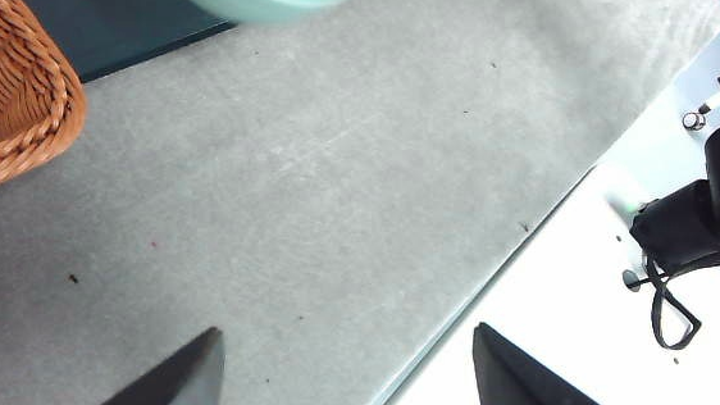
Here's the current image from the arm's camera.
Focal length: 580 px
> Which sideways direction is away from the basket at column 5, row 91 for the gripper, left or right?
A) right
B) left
A
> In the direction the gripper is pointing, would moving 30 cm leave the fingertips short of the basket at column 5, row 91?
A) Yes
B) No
B
